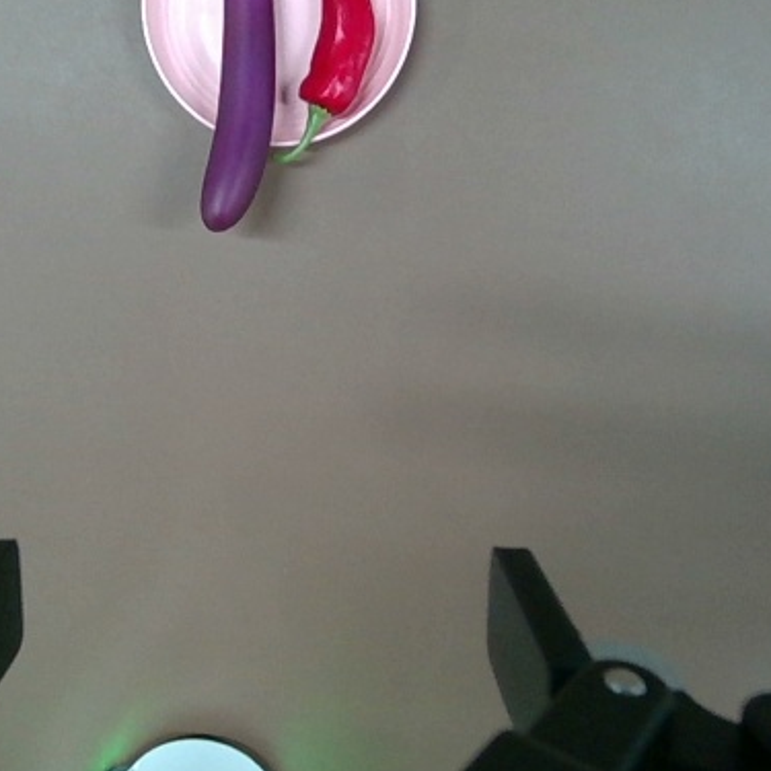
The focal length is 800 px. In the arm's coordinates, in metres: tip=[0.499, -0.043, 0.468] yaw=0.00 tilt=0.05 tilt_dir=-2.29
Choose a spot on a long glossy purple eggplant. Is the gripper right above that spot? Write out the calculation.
Long glossy purple eggplant: pixel (247, 87)
Going straight down, the gripper lands at: (315, 294)
Gap right in the image ≈ -0.043 m
Gap up in the image ≈ 0.154 m
Image right, in the arm's axes = (cos(yaw), sin(yaw)) = (cos(0.00), sin(0.00)) = (1.000, 0.000)
Image up, in the arm's axes = (-sin(yaw), cos(yaw)) = (0.000, 1.000)
Move = gap right × image right + gap up × image up = -0.043 × (1.000, 0.000) + 0.154 × (0.000, 1.000) = (-0.043, 0.154) m
New position = tip + move = (0.499, -0.043) + (-0.043, 0.154) = (0.456, 0.111) m
Distance to move = √((-0.043)² + 0.154²) = 0.160 m
Lined up (within 0.02 m)? 0.160 ≥ 0.02, so no
